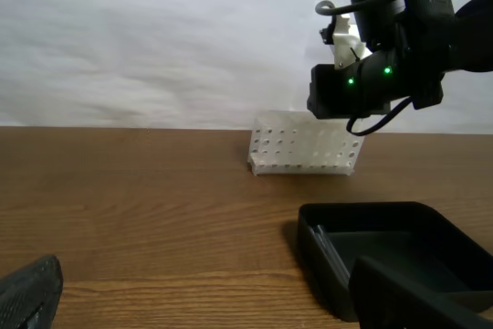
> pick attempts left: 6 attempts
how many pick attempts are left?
6 attempts
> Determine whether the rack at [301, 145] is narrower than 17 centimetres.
yep
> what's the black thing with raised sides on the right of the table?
a black tray or bin
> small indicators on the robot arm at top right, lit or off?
lit, green
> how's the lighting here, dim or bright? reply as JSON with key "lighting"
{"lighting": "dim"}
